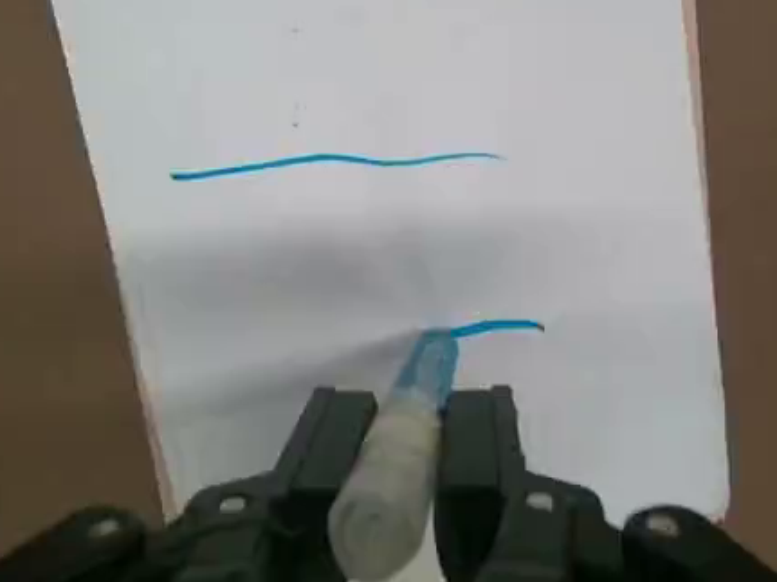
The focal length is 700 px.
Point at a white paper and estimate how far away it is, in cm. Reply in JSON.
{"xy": [399, 35], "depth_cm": 24.4}
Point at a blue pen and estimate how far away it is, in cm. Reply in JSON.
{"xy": [401, 449], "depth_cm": 11.9}
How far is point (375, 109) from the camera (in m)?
0.25
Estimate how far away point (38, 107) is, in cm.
22.8
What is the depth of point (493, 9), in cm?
24.9
